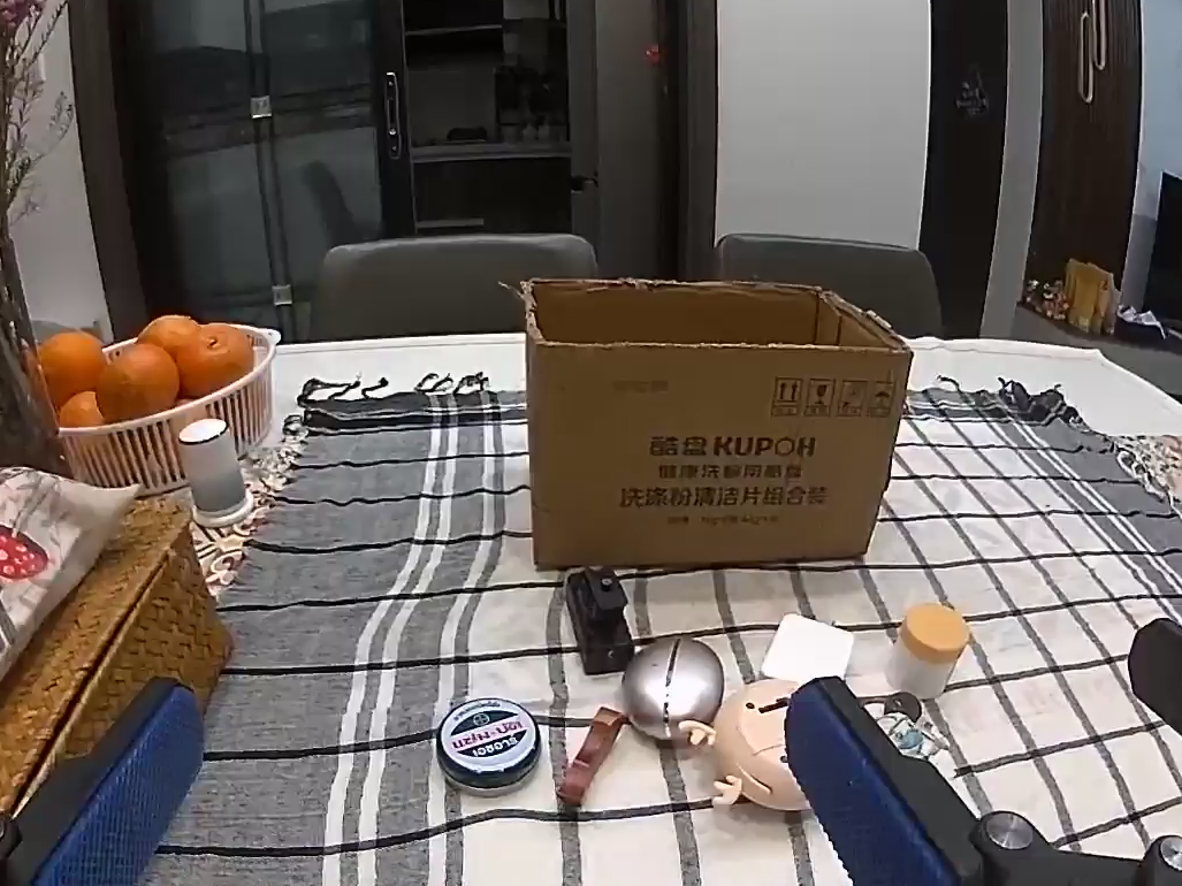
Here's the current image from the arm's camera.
(1) please estimate depth for the brown strap located at <588, 753>
Answer in centimetres.
Solution: 30.1
(2) Ranking the small white cylinder located at <213, 470> and the open cardboard box located at <715, 436> by distance from the camera, which comes out farther?
Solution: small white cylinder
(3) Need to know the nearer one: the woven tissue box located at <42, 689> or the round black tin located at <489, 741>.
Solution: woven tissue box
